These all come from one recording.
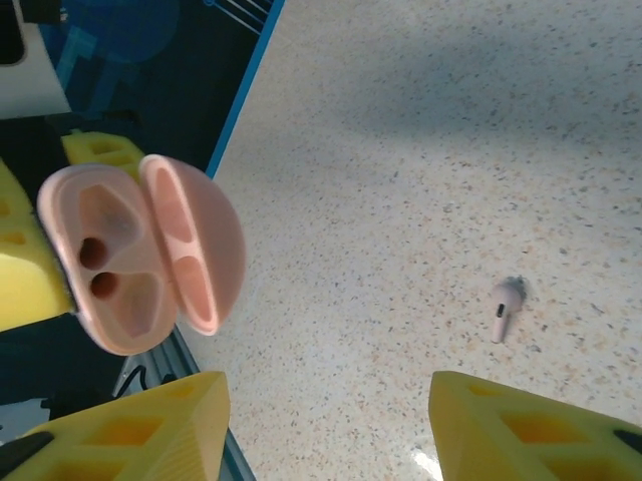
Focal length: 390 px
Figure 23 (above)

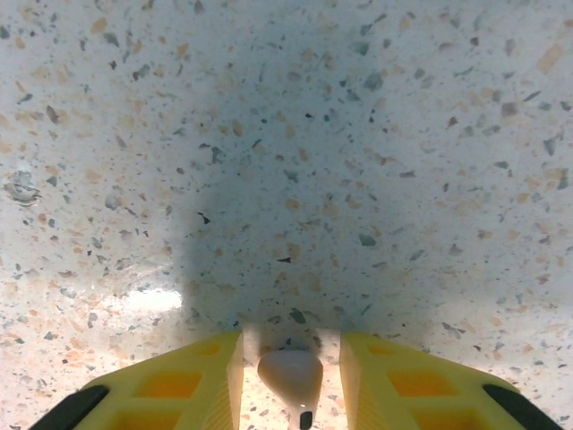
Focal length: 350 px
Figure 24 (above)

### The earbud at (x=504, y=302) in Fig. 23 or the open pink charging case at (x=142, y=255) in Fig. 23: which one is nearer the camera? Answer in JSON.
{"value": "open pink charging case"}

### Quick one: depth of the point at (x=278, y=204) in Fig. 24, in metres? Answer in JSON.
{"value_m": 0.081}

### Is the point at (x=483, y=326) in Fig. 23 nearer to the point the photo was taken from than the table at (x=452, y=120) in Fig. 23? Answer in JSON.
{"value": true}

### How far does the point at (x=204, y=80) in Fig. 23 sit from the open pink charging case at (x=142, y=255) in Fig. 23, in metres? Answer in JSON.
{"value_m": 0.651}

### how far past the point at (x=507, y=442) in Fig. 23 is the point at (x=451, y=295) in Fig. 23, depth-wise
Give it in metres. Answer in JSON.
{"value_m": 0.192}

